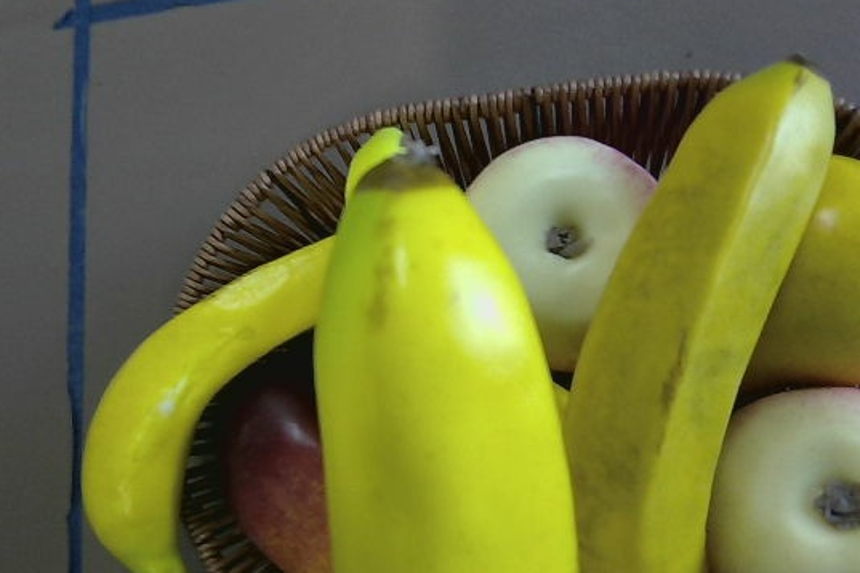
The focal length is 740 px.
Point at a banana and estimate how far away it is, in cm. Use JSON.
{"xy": [700, 268], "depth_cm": 19.7}
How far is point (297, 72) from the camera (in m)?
0.351
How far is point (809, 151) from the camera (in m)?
0.199
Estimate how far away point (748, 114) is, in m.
0.200
